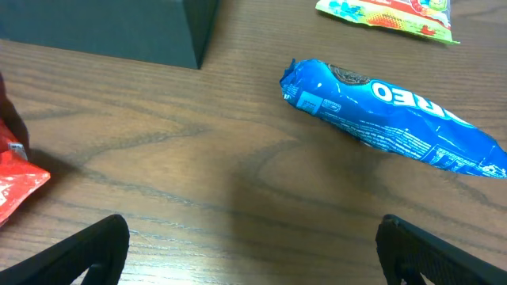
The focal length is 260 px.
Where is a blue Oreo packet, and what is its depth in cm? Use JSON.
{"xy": [393, 119], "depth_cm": 19.1}
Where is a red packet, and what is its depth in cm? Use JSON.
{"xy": [24, 177], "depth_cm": 17.1}
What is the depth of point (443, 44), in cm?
26.9
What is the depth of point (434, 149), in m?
0.19
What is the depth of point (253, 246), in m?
0.19
